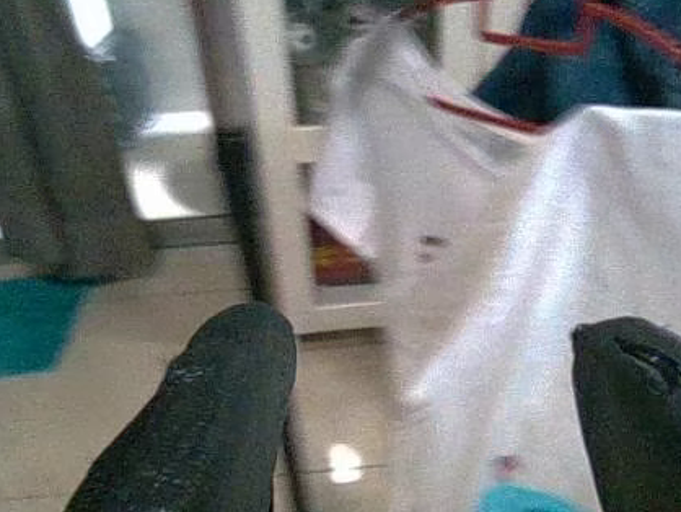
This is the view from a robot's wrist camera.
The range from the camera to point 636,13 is 42.0 cm.
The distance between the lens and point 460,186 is 48.9 cm.
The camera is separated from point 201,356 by 7.7 cm.
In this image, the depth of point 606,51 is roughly 44.0 cm.
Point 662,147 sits 26.2 cm from the camera.
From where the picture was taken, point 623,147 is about 27.6 cm away.
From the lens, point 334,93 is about 55.6 cm away.
